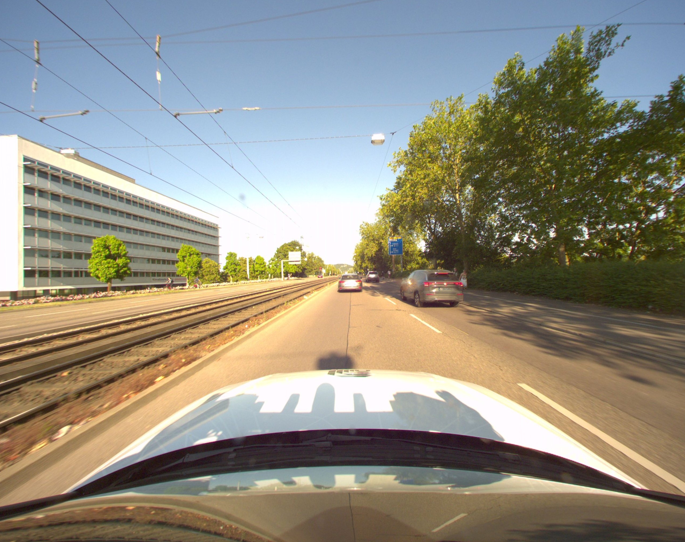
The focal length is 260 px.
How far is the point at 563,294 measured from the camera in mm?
11315

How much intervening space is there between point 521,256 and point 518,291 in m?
3.73

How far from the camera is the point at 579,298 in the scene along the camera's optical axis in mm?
10551

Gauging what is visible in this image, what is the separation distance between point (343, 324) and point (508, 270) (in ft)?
43.6

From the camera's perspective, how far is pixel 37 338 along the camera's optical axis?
6932mm

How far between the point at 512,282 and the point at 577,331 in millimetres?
9693

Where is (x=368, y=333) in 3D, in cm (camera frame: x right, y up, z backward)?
(64, -152, -641)

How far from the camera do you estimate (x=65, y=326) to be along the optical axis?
8.83m

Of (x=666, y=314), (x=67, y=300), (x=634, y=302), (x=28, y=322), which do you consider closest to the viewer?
(x=666, y=314)

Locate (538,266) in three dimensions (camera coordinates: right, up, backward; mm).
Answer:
(11395, 242, -14912)

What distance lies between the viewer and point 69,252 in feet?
163

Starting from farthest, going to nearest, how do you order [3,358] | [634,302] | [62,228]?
[62,228] > [634,302] > [3,358]

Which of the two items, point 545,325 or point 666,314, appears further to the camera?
point 666,314

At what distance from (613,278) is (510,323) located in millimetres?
5504

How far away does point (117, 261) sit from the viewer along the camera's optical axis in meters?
30.3

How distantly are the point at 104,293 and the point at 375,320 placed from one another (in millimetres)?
34336

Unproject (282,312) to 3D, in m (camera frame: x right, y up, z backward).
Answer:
(-2.13, -1.46, -9.25)

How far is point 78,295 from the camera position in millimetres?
26546

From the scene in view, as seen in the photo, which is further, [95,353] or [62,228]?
[62,228]

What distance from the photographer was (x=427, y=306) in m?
10.6

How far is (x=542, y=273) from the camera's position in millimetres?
13135

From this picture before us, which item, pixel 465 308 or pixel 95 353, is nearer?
pixel 95 353

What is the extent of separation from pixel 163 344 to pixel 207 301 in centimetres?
1143
